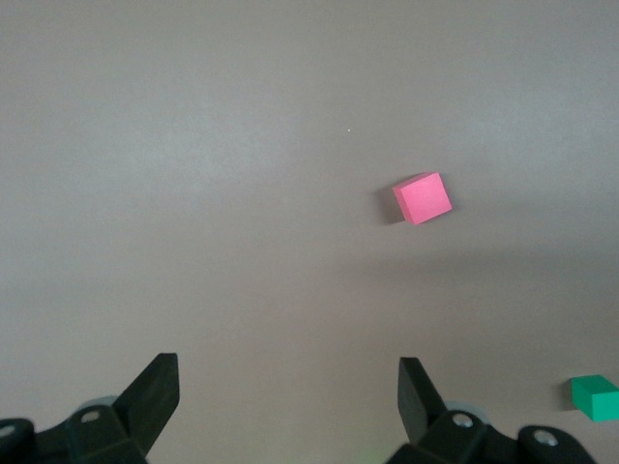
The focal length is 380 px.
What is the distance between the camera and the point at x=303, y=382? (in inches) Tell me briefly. The distance from the camera to the point at x=303, y=382 is 26.0 in.
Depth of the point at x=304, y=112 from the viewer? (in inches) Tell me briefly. The point at x=304, y=112 lies at roughly 23.0 in from the camera.
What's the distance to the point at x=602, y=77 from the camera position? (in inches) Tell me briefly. The point at x=602, y=77 sits 22.3 in from the camera.
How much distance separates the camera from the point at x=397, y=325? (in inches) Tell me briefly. In this image, the depth of the point at x=397, y=325 is roughly 25.2 in.
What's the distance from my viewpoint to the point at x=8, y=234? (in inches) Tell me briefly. Looking through the camera, the point at x=8, y=234 is about 24.7 in away.
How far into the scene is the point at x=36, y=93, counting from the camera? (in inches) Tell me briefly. The point at x=36, y=93 appears at a camera distance of 23.2 in.
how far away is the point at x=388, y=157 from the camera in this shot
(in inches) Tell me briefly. In this image, the depth of the point at x=388, y=157 is roughly 23.4 in.
